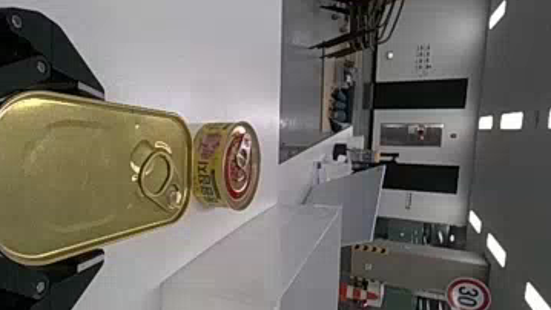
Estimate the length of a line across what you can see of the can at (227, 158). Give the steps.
Physical size ≈ 6.7 cm
Endpoints: (227, 123), (227, 206)
Size in pixels = 206 - 123 = 83 px
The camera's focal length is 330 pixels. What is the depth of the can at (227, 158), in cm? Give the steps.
Depth = focal length · physical size / size in pixels = 330 · 6.7 / 83 = 26.6 cm
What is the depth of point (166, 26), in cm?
25.6
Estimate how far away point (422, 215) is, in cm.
951.9
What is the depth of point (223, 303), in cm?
23.0
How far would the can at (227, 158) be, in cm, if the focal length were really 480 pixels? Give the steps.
Depth = focal length · physical size / size in pixels = 480 · 6.7 / 83 = 38.7 cm
